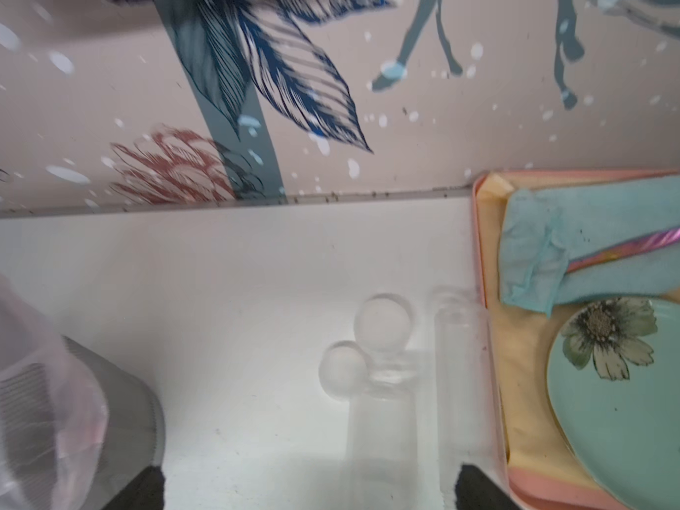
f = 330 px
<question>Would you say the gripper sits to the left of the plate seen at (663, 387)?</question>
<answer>Yes.</answer>
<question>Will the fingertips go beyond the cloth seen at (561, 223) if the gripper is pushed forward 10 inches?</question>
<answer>No.</answer>
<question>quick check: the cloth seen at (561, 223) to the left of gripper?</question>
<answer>No.</answer>
